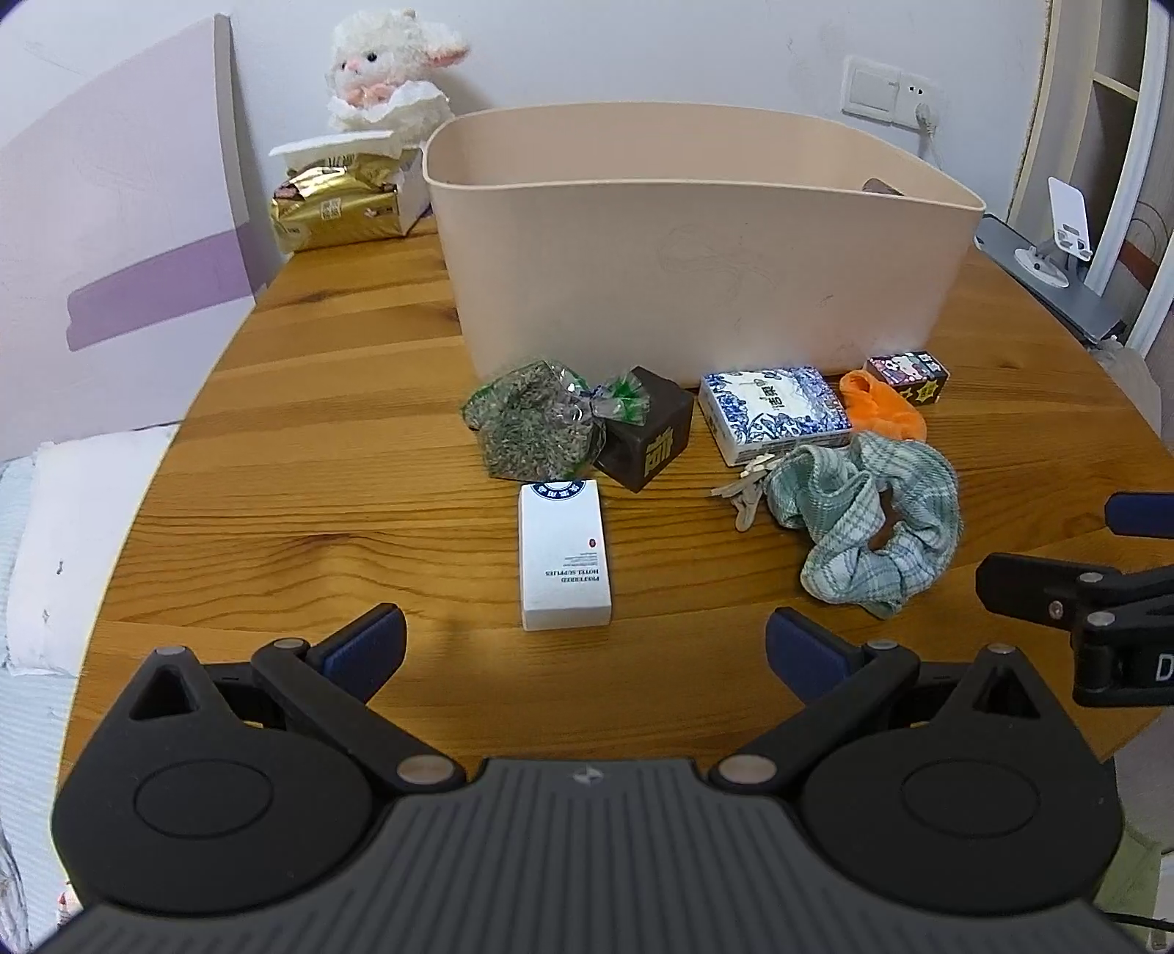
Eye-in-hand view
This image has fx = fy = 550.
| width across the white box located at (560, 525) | 0.030 m |
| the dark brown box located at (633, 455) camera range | 0.216 m |
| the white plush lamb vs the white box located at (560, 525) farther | the white plush lamb |
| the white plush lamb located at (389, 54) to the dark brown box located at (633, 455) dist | 0.494 m |
